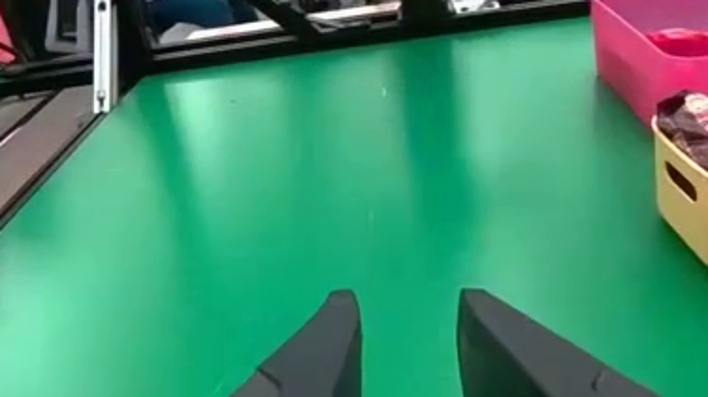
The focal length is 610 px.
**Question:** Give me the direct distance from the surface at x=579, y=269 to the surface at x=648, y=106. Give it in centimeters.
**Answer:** 18.2 cm

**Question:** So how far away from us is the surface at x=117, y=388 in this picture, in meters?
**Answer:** 0.304 m

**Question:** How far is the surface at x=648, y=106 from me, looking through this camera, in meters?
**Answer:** 0.449 m

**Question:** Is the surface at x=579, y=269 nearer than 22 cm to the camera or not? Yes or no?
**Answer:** No

